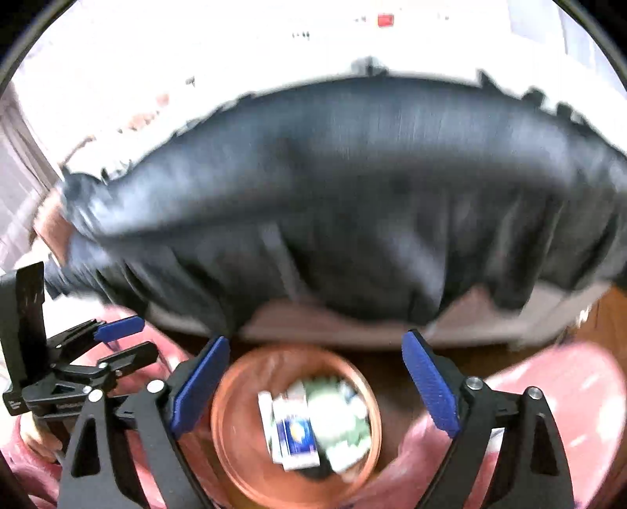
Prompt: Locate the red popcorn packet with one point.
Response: Not in this picture

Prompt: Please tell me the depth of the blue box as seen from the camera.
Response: 30.4 cm

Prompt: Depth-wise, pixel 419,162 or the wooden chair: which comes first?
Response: No wooden chair visible

